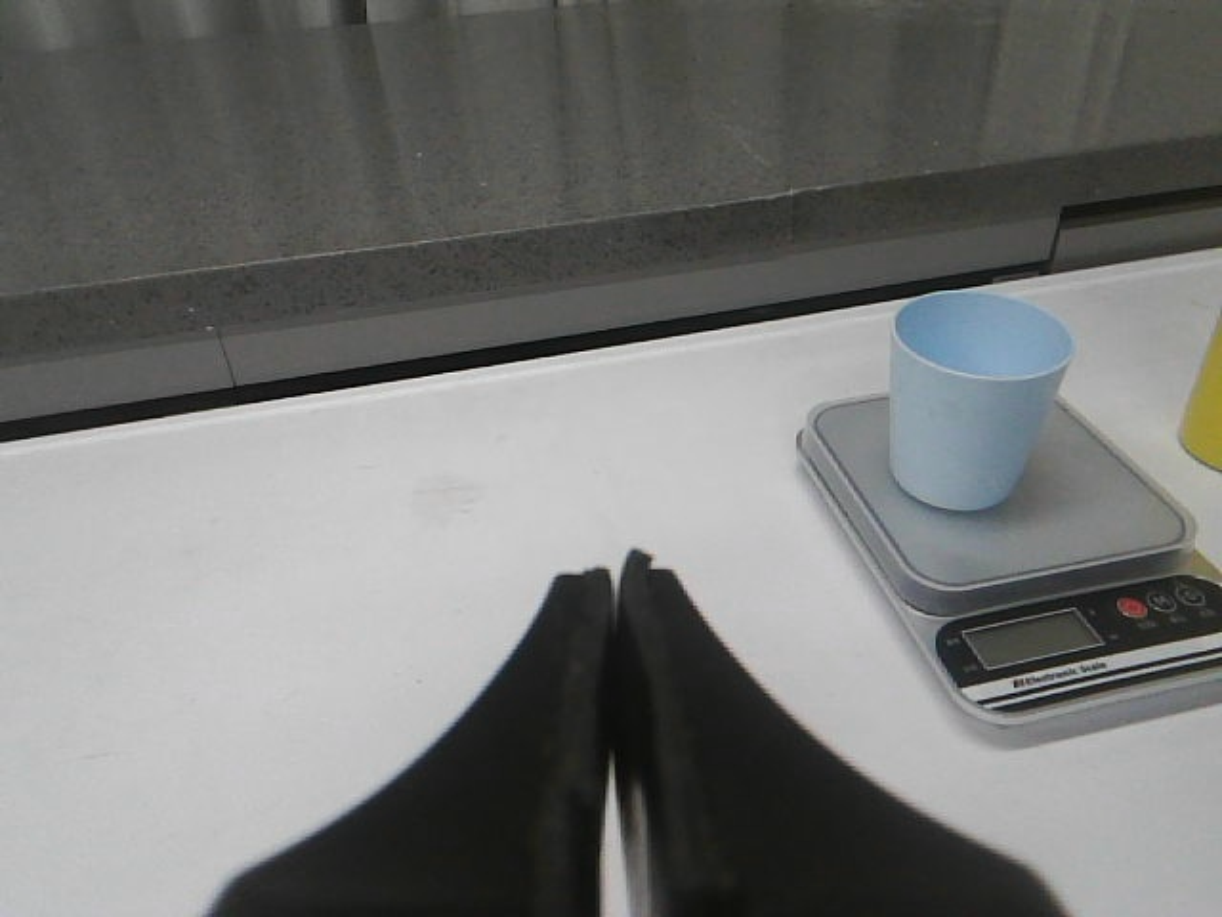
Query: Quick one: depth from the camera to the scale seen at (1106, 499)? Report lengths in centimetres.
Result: It's about 44.8 centimetres away.
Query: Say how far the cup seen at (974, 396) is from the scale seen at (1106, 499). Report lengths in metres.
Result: Around 0.105 metres.
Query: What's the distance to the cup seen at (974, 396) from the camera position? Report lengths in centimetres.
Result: Its depth is about 40.1 centimetres.
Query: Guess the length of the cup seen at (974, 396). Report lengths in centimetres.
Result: That's around 10.1 centimetres.
